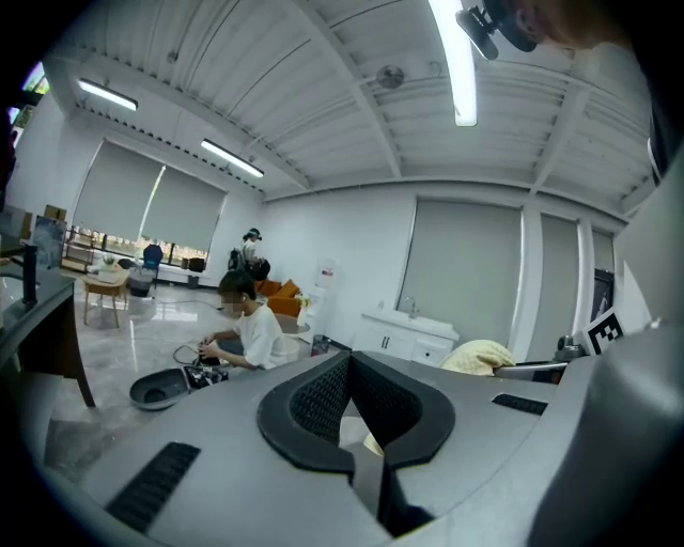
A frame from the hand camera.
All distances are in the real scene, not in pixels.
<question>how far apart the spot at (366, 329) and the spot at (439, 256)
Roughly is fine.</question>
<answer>My estimate is 135 cm.</answer>
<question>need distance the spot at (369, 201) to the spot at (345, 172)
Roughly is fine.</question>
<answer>Estimated: 70 cm.</answer>
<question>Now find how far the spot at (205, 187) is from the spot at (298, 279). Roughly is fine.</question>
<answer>Approximately 327 cm.</answer>
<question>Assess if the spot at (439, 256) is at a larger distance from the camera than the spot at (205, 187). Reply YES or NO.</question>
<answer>NO</answer>
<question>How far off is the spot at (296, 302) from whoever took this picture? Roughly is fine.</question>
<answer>I'd estimate 252 cm.</answer>
